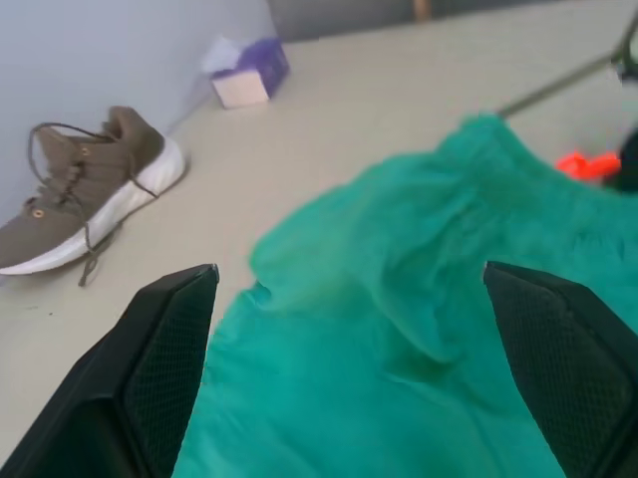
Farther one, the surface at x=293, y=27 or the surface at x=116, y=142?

The surface at x=293, y=27

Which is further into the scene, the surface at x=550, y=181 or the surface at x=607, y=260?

The surface at x=550, y=181

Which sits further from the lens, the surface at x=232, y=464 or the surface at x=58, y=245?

The surface at x=58, y=245

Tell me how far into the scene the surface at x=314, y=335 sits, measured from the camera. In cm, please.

24.6 centimetres

